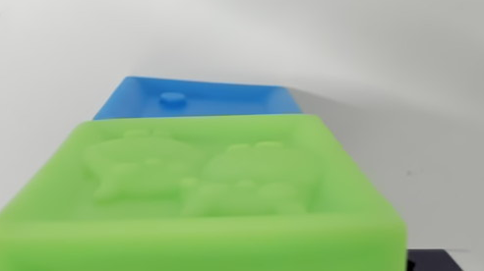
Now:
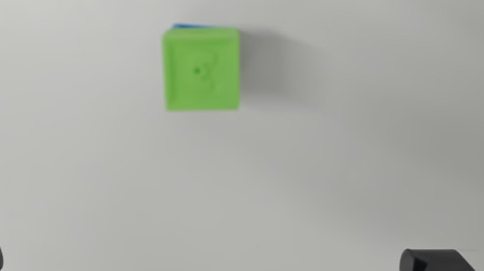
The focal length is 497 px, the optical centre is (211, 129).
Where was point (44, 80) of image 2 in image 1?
out of view
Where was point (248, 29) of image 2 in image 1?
[331, 87]
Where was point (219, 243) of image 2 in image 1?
out of view
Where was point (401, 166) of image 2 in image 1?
out of view
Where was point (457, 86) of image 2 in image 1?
out of view
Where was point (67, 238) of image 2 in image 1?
out of view
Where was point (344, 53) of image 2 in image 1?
out of view
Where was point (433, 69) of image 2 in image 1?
out of view
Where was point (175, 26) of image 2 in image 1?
[127, 80]
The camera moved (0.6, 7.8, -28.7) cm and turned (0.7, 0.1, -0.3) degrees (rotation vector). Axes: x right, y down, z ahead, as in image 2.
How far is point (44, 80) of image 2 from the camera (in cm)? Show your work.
Same point in image 1: out of view, so can't triangulate
Estimated depth ~ 46.1 cm
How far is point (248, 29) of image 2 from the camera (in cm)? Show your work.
Same point in image 1: (331, 87)
Lens distortion: small
With the camera's turn undone = (331, 87) rotated by (-0.7, -0.1, 0.3) degrees = (330, 94)
Parallax in x = 330 - 248 = 82 px
Pixels from centre = 330 - 211 = 119 px
Depth = (focal length * move right - pixels from centre * move ahead) / parallax = (497 * 0.6 - 119 * (-28.7)) / 82 = (298.2 - (-3415.3)) / 82 = 3713.5 / 82 = 45.3 cm
